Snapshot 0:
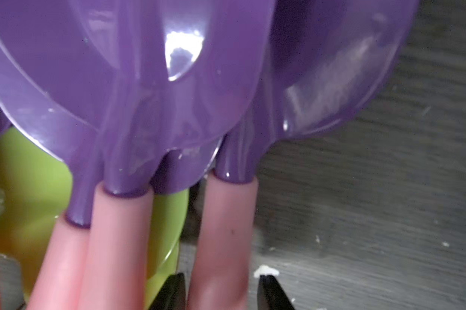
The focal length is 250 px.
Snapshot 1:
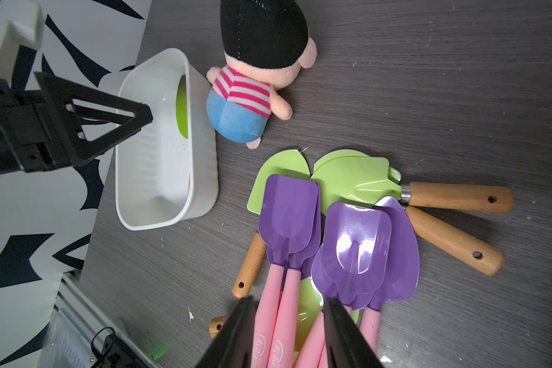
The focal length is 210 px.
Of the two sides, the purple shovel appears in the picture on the right.
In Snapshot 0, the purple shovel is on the left.
